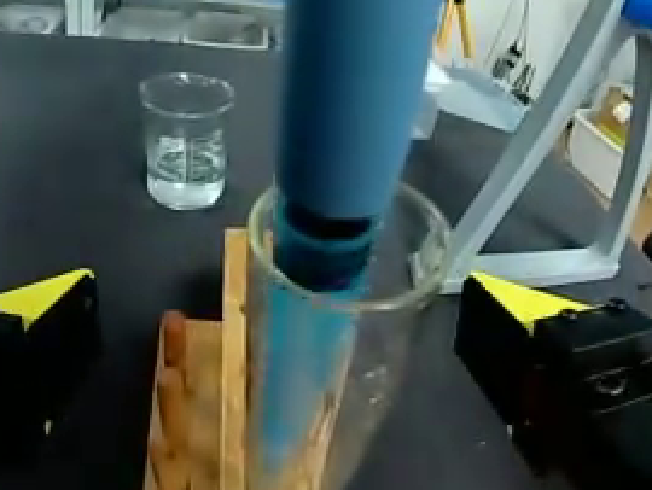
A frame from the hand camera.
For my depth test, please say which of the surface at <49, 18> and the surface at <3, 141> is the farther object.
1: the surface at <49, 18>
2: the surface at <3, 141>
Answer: 1
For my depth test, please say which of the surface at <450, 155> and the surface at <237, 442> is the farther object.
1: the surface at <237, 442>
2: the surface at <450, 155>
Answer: 2
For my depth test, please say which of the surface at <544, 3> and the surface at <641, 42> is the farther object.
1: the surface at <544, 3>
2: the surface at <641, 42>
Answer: 1
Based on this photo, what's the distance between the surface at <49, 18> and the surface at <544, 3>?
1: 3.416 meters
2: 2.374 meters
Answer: 2
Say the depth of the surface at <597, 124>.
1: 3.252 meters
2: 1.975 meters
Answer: 2
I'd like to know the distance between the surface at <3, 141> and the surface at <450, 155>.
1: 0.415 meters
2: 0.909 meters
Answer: 1
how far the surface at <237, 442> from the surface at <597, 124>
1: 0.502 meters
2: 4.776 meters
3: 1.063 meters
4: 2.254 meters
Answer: 4
